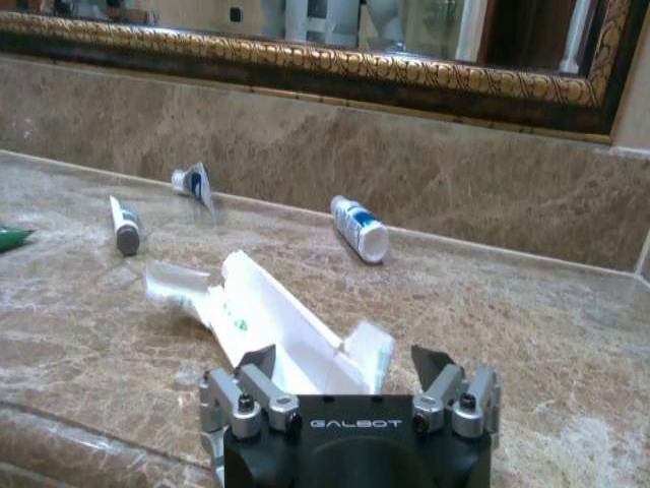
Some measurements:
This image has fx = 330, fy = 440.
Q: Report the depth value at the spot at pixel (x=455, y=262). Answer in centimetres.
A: 42.1
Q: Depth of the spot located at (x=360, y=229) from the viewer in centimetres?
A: 38.1
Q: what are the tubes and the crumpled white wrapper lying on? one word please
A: counter
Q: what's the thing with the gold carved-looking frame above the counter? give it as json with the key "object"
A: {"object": "mirror"}
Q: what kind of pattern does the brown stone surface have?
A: marbled with pale veins
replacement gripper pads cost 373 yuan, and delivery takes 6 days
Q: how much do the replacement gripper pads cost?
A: the replacement gripper pads cost 373 yuan.
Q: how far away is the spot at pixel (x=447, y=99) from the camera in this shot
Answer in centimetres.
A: 43.3
